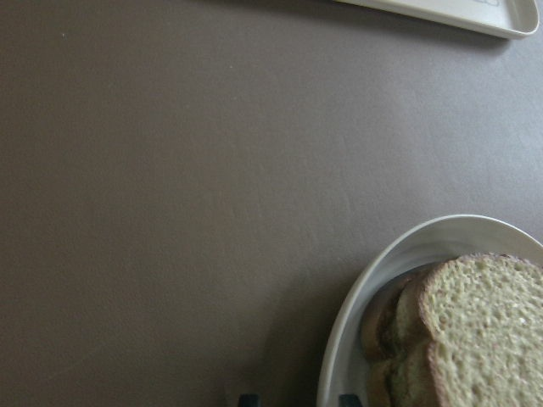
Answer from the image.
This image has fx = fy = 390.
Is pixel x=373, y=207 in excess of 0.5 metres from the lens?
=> no
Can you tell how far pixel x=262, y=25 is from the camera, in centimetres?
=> Somewhere near 22.3 centimetres.
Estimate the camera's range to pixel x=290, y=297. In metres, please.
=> Looks like 0.187 metres.
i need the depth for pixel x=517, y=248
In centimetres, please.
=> I'd estimate 22.4 centimetres.
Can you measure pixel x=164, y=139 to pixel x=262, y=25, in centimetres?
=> About 9.3 centimetres apart.
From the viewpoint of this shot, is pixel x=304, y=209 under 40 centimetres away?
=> yes
